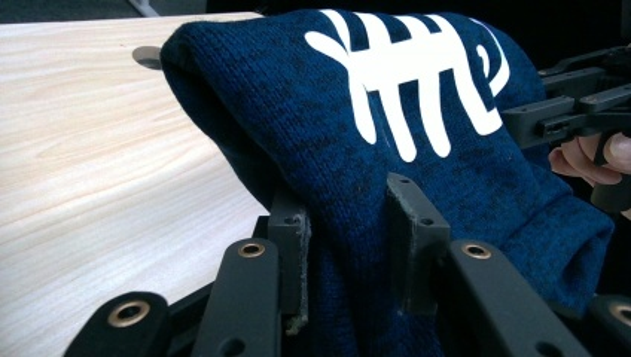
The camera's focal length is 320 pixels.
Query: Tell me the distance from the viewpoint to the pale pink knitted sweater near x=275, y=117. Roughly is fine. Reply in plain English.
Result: I can't spot any pale pink knitted sweater.
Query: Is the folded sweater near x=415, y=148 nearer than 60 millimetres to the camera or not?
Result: no
